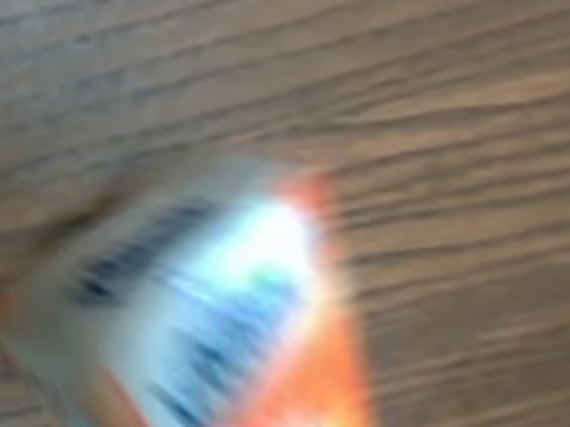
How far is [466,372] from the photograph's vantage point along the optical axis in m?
0.23

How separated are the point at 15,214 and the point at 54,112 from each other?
2.5 centimetres

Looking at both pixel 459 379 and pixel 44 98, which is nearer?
pixel 44 98

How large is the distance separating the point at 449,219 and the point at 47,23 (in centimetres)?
11.6

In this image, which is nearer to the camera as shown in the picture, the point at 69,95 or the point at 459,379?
the point at 69,95

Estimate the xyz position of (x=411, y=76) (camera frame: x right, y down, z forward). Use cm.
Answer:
(3.2, -3.6, 21.2)

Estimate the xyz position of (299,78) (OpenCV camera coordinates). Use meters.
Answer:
(0.003, -0.033, 0.200)

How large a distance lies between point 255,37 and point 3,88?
61 mm

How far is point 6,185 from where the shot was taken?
173mm

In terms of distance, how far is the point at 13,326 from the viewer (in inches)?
6.72

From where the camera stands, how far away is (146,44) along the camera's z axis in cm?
18.4

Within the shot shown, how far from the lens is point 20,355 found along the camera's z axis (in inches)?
6.76

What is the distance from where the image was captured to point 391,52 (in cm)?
21.0

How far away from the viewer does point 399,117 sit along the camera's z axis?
211 millimetres

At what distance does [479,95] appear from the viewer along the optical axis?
8.69 inches

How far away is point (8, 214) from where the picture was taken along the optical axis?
0.570 feet

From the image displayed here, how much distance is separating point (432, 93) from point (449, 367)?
75 mm

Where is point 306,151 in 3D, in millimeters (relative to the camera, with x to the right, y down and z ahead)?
(5, -15, 201)

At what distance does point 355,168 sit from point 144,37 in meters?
0.06

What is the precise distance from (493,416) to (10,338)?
138mm
